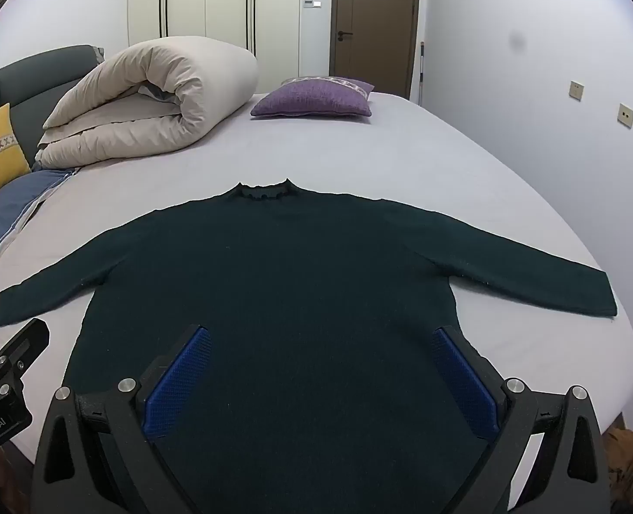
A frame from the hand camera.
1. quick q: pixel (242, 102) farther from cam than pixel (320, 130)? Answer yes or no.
Yes
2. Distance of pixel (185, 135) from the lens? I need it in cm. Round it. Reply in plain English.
Along the camera's viewing axis, pixel (185, 135) is 66 centimetres out.
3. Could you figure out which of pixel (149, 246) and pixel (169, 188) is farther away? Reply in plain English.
Ranking pixel (149, 246) and pixel (169, 188) by depth, the farther comes out as pixel (169, 188).
